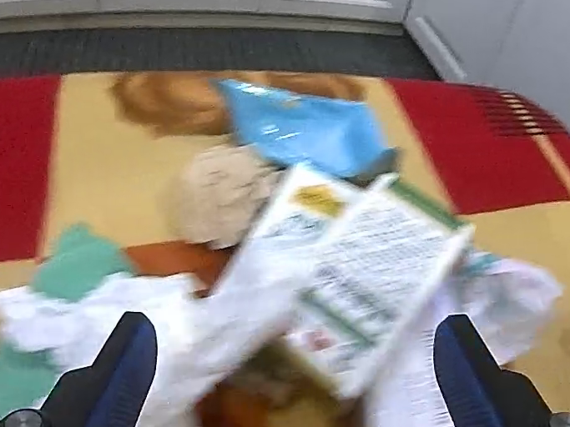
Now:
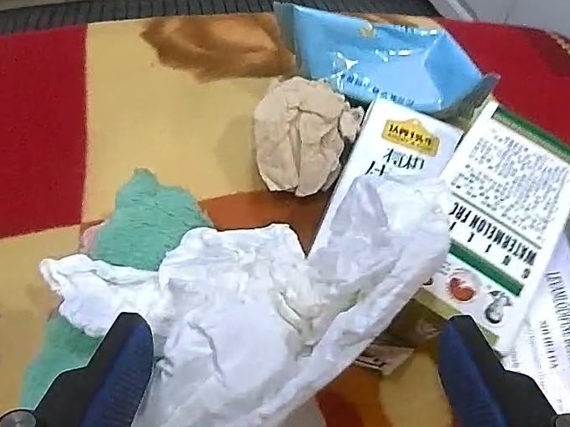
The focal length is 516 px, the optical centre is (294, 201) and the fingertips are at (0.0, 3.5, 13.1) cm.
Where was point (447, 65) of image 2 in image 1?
[361, 136]
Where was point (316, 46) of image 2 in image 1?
[246, 115]
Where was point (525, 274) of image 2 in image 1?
[386, 331]
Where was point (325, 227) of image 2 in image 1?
[223, 278]
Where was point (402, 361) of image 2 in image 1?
[285, 395]
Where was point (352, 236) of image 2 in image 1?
[231, 290]
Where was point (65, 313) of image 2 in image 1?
[6, 333]
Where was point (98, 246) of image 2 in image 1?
[39, 281]
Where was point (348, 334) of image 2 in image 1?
[204, 371]
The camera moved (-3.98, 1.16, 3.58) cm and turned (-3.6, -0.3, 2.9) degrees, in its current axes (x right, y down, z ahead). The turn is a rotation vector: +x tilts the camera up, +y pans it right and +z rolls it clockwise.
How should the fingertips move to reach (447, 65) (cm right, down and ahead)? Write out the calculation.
In image 1: (361, 136)
Lens distortion: too large to triangulate
Depth by eye ≈ 23.9 cm
Right of the camera ≈ 7.5 cm
Down from the camera ≈ -6.7 cm
From the fingertips = (right, down, depth) - fingertips = (7.5, -6.7, 23.9) - (0.0, 3.5, 13.1) = (7.5, -10.2, 10.8) cm
Between the fingers? no
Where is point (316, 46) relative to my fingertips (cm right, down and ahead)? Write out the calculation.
In image 1: (246, 115)
Lens distortion: small
Without the rotation = (246, 115) rotated by (3.6, 0.3, -2.9) degrees = (243, 84)
Shift in x = 243 - 316 = -73 px
Pixels from centre = 243 - 294 = -51 px
Depth = (focal length · move right - pixels from centre · move ahead) / shift = (516 · (-3.98) - (-51) · 3.58) / (-73) = (-2053.68 - (-182.58)) / (-73) = -1871.1 / (-73) = 25.6 cm
Right of the camera ≈ 1.1 cm
Down from the camera ≈ -8.0 cm
From the fingertips = (right, down, depth) - fingertips = (1.1, -8.0, 25.6) - (0.0, 3.5, 13.1) = (1.1, -11.5, 12.5) cm
Between the fingers? no
